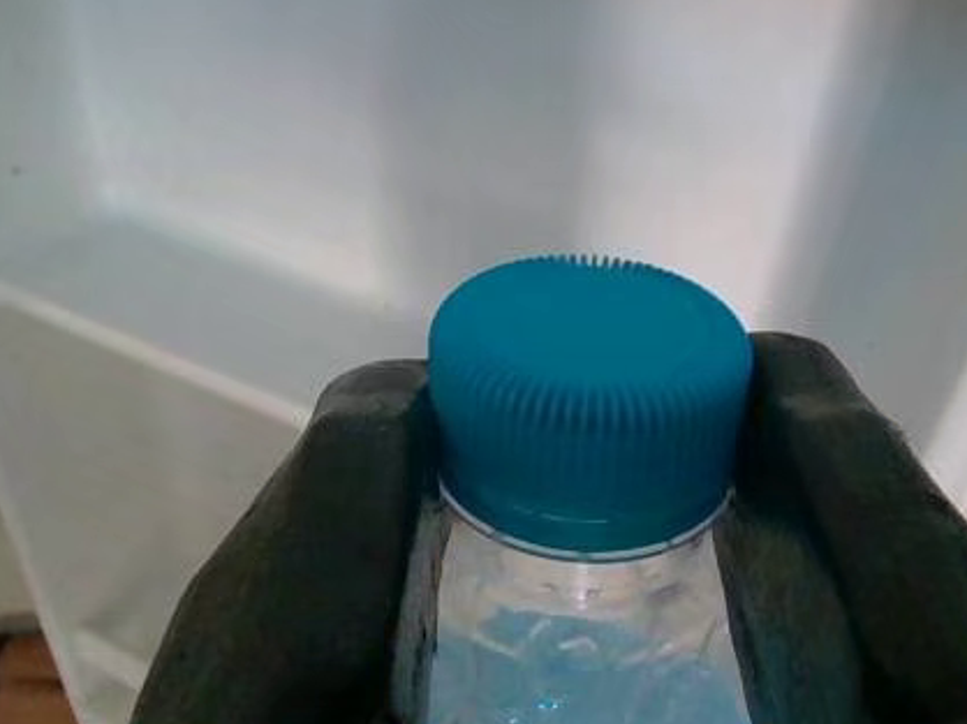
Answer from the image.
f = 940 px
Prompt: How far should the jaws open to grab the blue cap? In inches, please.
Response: 1 inch.

